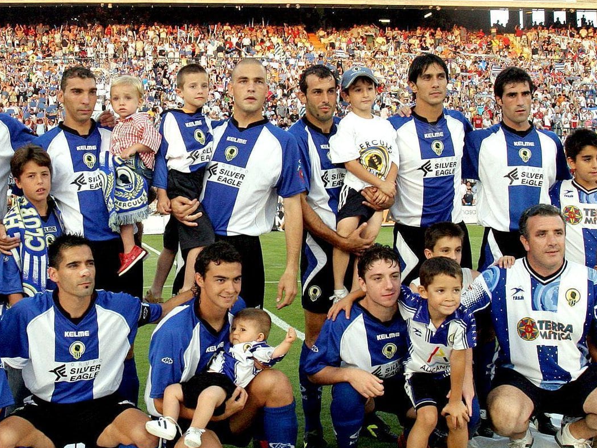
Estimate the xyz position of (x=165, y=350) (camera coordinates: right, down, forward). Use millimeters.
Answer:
(-665, 627, 4196)

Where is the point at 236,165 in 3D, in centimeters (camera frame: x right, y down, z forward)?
(-39, -36, 524)

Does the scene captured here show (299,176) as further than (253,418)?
Yes

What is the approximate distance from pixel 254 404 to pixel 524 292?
1634 mm

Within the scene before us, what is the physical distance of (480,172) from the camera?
565cm

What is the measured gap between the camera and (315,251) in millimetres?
5684

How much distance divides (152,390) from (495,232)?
2.57 m

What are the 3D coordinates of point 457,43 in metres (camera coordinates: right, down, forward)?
(6.73, -7.65, 35.57)

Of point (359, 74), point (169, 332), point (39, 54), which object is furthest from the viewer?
point (39, 54)

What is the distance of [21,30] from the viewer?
1284 inches

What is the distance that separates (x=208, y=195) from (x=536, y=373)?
2195 mm

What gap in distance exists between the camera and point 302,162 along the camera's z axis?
18.1 ft

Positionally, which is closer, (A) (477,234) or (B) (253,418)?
(B) (253,418)

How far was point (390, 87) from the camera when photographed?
99.9 ft

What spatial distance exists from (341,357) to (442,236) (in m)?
0.92

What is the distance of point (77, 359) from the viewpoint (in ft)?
14.1

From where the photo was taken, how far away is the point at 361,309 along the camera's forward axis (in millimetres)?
4602

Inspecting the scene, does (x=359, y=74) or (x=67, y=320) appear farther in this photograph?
(x=359, y=74)

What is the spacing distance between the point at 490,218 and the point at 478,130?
58 centimetres

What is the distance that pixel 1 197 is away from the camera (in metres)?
5.02

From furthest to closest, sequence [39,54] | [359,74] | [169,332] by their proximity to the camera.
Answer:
[39,54] → [359,74] → [169,332]

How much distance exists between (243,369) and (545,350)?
1718 millimetres

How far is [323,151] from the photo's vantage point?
18.2 ft
